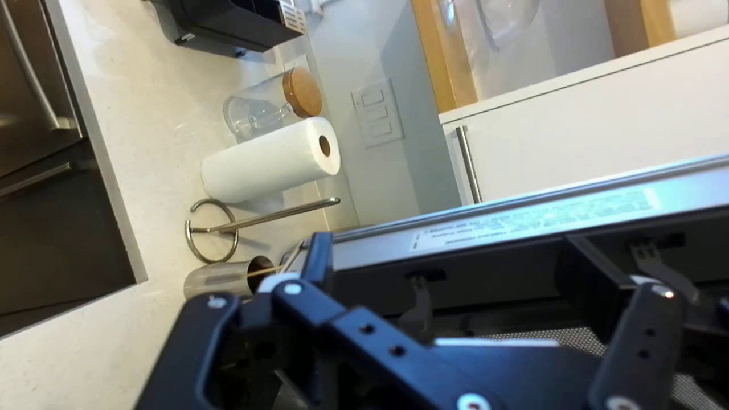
paper roll (x, y) ... (x=267, y=159)
depth order pixel (x=390, y=172) vs pixel (x=176, y=178) - farther ... pixel (x=390, y=172)
